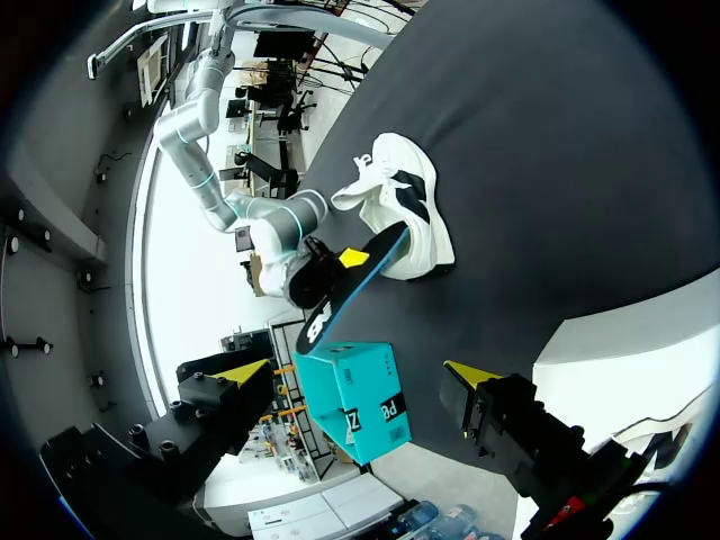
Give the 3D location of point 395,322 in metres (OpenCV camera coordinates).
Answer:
(0.086, 0.107, 0.532)

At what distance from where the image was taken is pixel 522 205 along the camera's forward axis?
25.2 centimetres

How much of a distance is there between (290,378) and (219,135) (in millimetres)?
4355

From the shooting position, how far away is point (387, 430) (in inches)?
19.20

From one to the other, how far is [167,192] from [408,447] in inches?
181.50

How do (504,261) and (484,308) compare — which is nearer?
(504,261)

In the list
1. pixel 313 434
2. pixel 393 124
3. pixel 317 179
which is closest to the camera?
pixel 393 124

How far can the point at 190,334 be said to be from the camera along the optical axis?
99.18 inches

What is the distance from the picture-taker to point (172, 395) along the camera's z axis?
217.6cm

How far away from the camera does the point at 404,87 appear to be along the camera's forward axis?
15.00 inches

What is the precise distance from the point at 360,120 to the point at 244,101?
469.8 centimetres

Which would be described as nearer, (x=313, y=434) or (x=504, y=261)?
(x=504, y=261)

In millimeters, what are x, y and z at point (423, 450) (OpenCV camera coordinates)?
(577, 1529, 1608)

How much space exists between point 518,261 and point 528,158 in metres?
0.145

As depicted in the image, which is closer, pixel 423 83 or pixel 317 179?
pixel 423 83

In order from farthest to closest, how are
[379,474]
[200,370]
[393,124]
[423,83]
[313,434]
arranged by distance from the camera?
1. [313,434]
2. [379,474]
3. [200,370]
4. [393,124]
5. [423,83]

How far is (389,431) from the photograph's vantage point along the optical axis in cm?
48.9

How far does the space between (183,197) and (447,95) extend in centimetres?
386.4

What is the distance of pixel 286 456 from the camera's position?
2.628 m

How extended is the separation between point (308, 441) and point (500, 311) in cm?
384.0

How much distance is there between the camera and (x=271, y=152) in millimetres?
3736

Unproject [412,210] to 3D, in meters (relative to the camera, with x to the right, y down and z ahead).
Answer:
(0.082, -0.097, 0.342)

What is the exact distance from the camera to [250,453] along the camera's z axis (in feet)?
8.111
